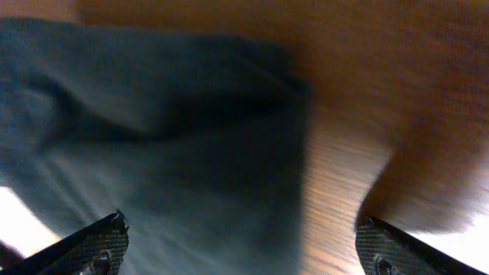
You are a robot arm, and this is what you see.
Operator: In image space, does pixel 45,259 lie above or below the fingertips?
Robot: Pixel 45,259 appears below the fingertips in the photo.
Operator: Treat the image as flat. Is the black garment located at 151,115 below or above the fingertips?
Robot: In the image, the black garment located at 151,115 is above the fingertips.
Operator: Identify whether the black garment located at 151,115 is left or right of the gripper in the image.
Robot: Pretty sure it's left.
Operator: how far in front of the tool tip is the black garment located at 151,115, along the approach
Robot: 0.041 m in the pointing direction.
